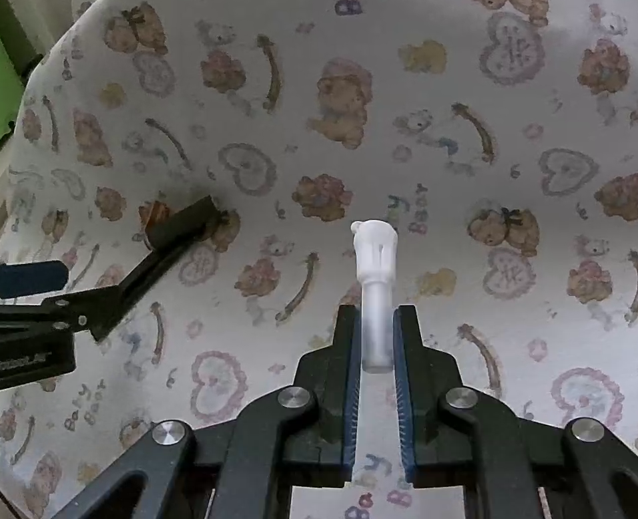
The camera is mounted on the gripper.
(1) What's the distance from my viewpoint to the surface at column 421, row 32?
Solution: 13.1 cm
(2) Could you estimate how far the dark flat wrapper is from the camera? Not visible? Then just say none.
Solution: none
